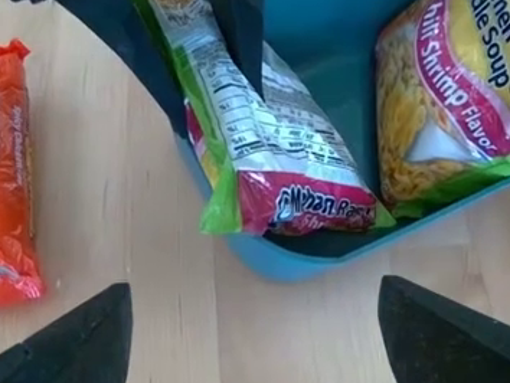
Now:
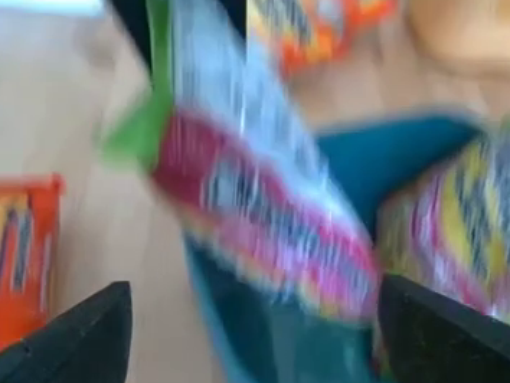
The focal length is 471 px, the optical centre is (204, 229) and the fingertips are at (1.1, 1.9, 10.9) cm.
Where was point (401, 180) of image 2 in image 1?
[402, 3]
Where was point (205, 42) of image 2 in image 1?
out of view
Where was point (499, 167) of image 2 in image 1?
out of view
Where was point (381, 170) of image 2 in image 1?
out of view
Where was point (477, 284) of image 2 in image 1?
[495, 95]
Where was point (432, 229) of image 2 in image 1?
[441, 46]
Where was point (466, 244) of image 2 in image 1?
[481, 52]
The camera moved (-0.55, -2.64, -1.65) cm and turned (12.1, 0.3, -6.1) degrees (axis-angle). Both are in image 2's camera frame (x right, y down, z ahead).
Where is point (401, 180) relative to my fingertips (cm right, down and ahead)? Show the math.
Match in image 1: (402, 3)
Lens distortion: small
With the camera's turn undone = (402, 3) rotated by (-12.1, -0.3, 6.1) degrees = (402, 136)
Parallax in y = 136 - 180 = -44 px
Pixels from centre = 136 - 229 = -93 px
Depth = (focal length × move down - pixels from centre × move ahead) / parallax = (471 × (-2.64) - (-93) × (-1.65)) / (-44) = (-1243.44 - 153.45) / (-44) = -1396.89 / (-44) = 31.7 cm
Right of the camera = (x - centre x) × depth / focal length = (401 - 204) × 31.7 / 471 = 13.3 cm
Down from the camera = (y - centre y) × depth / focal length = (180 - 229) × 31.7 / 471 = -3.3 cm
Offset = (right, down, depth) - fingertips = (13.3, -3.3, 31.7) - (1.1, 1.9, 10.9) = (12.2, -5.2, 20.8) cm
Between the fingers? no
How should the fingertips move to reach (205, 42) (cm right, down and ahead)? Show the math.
Match in image 1: out of view, so can't triangulate
Depth by eye ≈ 12.1 cm
Right of the camera = (x - centre x) × depth / focal length = (205 - 204) × 12.1 / 471 = 0.0 cm
Down from the camera = (y - centre y) × depth / focal length = (42 - 229) × 12.1 / 471 = -4.8 cm
Offset = (right, down, depth) - fingertips = (0.0, -4.8, 12.1) - (1.1, 1.9, 10.9) = (-1.1, -6.7, 1.2) cm
Between the fingers? no
